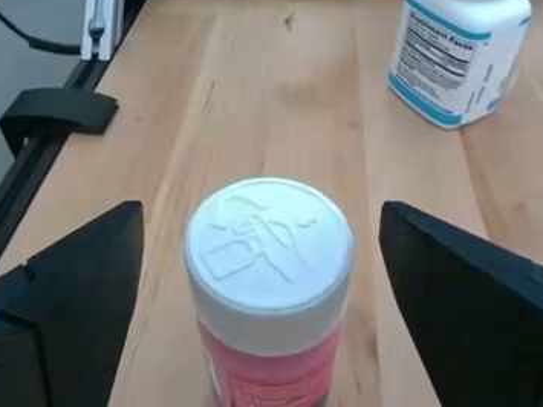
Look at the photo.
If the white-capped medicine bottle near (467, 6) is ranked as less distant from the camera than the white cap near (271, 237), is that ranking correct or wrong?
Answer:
Wrong
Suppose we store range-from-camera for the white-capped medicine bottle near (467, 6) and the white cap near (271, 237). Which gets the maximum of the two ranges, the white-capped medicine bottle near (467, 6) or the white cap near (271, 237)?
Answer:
The white-capped medicine bottle
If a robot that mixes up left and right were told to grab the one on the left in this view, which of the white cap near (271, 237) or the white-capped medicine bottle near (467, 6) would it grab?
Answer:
The white-capped medicine bottle
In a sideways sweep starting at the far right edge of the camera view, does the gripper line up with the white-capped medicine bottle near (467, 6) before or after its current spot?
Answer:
Before
